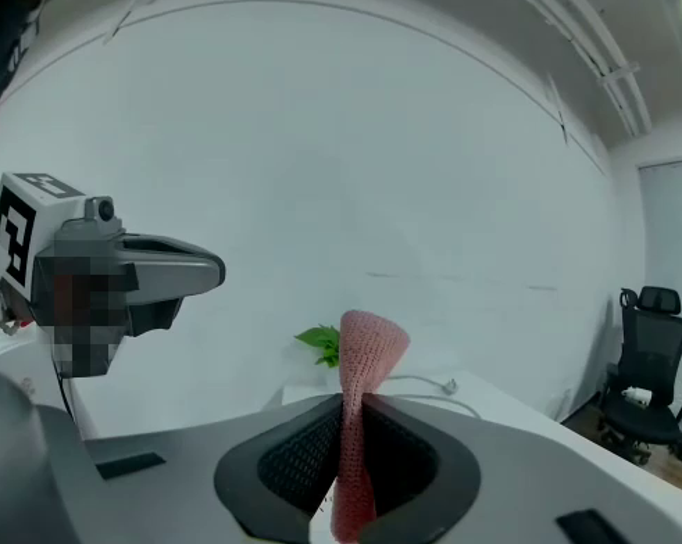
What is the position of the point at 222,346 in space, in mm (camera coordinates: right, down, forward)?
(-313, 190, 499)

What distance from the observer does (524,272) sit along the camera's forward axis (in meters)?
0.705

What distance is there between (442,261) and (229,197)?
2.096 ft

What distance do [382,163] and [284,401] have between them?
2.298 feet

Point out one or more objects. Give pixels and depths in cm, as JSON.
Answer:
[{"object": "cloth", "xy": [367, 349], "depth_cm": 10.6}]

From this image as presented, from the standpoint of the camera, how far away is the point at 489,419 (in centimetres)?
34.2

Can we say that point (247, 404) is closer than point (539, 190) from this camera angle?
Yes

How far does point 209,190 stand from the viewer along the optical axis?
49.2cm

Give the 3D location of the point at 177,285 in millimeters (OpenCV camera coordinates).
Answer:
(-115, 7, 128)

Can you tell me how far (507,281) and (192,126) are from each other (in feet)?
3.893

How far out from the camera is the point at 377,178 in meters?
0.582

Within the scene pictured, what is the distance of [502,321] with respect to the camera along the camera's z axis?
26.59 inches

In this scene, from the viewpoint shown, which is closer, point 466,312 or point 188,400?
point 188,400

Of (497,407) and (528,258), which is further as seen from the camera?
(528,258)

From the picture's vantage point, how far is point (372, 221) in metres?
0.578

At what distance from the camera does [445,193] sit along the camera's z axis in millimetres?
626

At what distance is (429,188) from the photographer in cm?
61.5

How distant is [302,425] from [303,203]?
1.767 feet
